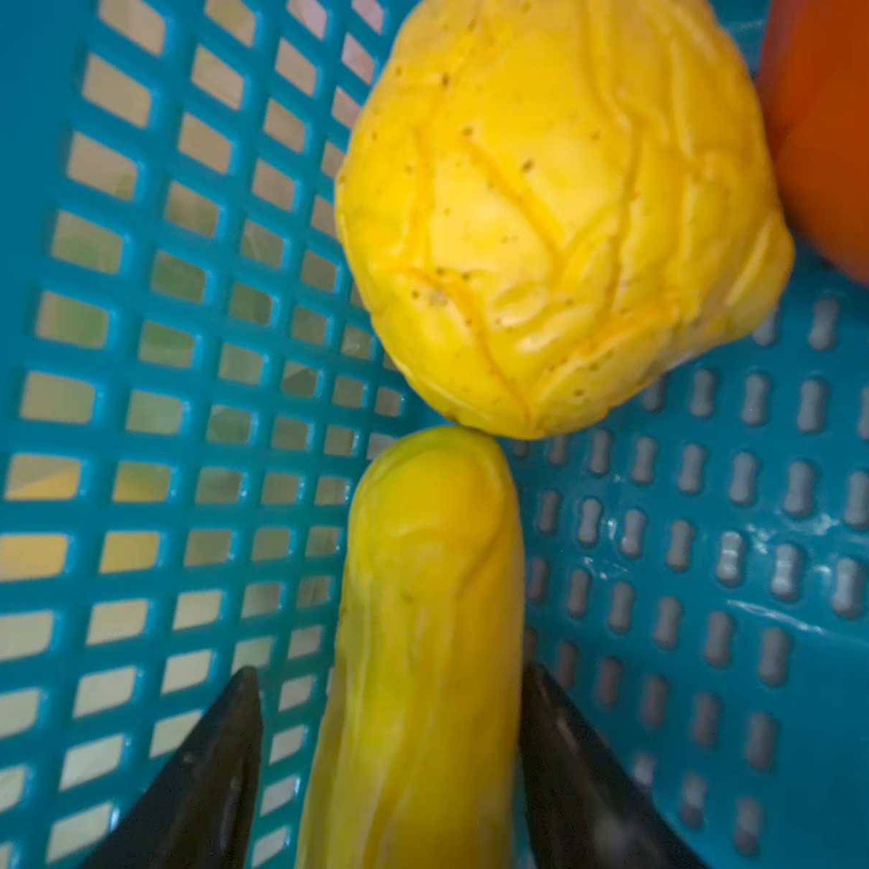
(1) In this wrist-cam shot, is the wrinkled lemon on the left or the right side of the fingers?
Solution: right
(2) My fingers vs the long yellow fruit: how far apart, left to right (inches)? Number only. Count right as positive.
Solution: 0.3
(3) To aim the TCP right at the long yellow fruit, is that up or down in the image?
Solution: up
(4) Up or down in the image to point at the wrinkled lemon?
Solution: up
